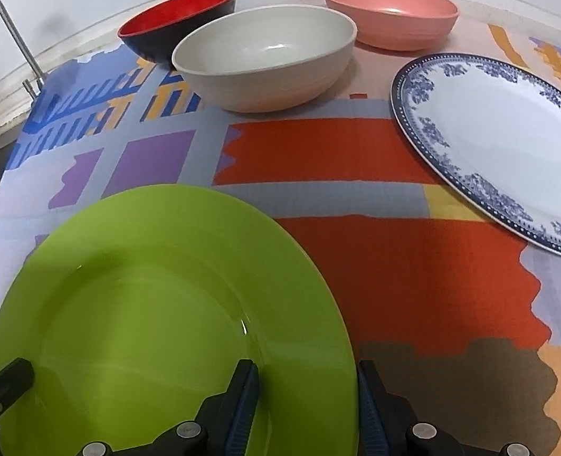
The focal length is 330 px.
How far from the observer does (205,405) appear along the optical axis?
0.264 feet

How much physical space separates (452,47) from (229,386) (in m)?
0.350

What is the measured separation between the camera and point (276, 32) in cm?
23.5

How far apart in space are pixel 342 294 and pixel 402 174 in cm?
8.0

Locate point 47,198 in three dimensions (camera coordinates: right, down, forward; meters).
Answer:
(-0.190, -0.032, 0.216)

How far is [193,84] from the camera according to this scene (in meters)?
0.185

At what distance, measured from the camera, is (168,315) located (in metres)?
0.137

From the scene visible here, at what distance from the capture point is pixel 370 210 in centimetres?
16.2

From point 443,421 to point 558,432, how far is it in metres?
0.064

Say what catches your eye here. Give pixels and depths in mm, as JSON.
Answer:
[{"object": "pink bowl", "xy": [390, 19], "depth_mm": 207}, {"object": "red-and-black bowl", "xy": [179, 21], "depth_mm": 218}, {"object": "white bowl", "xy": [264, 61], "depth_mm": 239}, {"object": "colourful patterned mat", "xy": [406, 256], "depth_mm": 145}]

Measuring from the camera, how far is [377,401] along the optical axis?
79mm

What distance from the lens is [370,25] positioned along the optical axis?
0.222 metres

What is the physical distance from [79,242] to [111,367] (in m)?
0.071

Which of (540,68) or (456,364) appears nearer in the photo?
(456,364)

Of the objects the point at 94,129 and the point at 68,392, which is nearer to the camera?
the point at 68,392

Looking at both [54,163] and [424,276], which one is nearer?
[424,276]

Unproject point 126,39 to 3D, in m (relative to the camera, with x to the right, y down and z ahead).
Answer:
(-0.137, -0.173, 0.231)

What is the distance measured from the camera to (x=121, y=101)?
0.899ft
